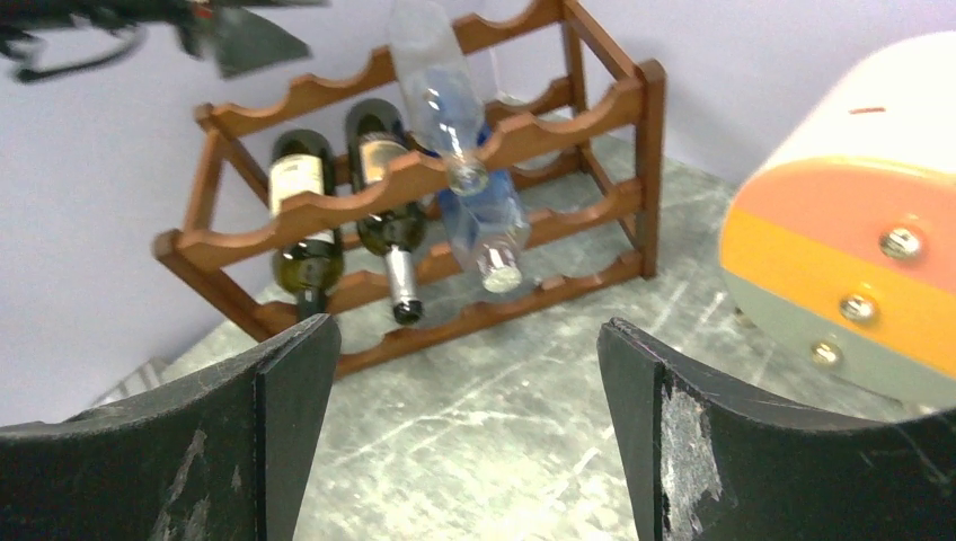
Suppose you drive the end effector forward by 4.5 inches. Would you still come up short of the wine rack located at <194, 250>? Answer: yes
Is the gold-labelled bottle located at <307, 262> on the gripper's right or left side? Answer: left
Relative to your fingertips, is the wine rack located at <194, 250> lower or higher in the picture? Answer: higher
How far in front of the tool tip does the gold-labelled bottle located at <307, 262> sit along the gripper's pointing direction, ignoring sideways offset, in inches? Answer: about 9.4 inches
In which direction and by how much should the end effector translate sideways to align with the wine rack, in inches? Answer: left 9.3 inches
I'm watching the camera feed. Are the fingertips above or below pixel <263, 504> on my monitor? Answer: above
